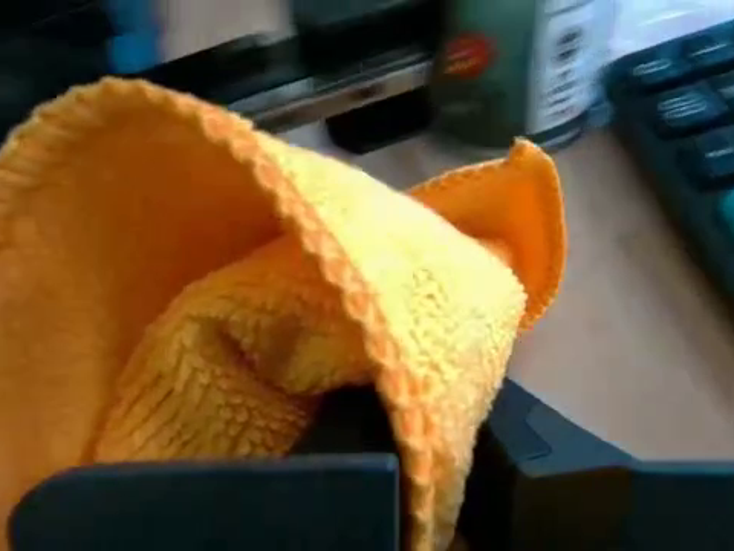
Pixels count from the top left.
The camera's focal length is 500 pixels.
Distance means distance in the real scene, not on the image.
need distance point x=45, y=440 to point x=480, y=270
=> ~0.081 metres
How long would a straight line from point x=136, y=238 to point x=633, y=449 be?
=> ~0.109 metres
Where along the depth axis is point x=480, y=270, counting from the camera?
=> ~0.080 metres
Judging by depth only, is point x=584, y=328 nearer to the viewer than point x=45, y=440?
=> no
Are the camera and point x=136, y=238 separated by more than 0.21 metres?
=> no
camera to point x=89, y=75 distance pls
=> ~0.117 metres
